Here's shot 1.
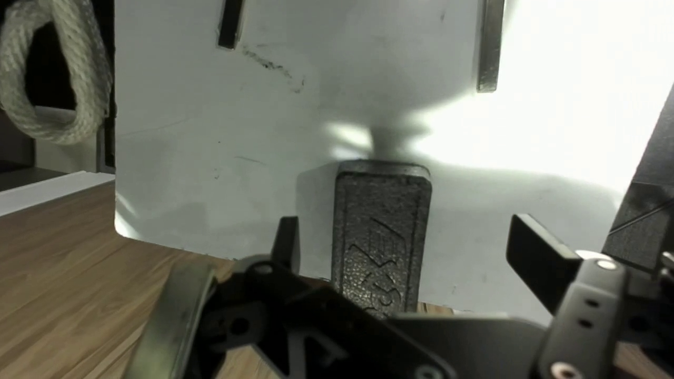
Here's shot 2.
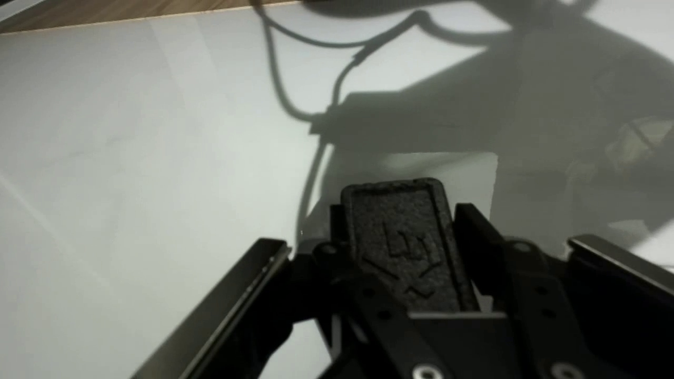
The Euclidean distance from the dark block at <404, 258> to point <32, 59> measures six hundred thirty-four millimetres.
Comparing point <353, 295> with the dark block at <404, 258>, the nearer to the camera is point <353, 295>.
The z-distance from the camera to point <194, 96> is three hundred sixty-six millimetres.
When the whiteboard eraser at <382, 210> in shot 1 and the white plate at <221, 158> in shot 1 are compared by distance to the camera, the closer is the whiteboard eraser.
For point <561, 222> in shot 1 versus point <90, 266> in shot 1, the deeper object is point <90, 266> in shot 1.
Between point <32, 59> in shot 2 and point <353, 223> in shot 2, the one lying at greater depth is point <32, 59> in shot 2.
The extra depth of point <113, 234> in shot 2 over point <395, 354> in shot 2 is one hundred seventy-four millimetres.
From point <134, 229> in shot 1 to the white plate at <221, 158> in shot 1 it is eighty-three millimetres.
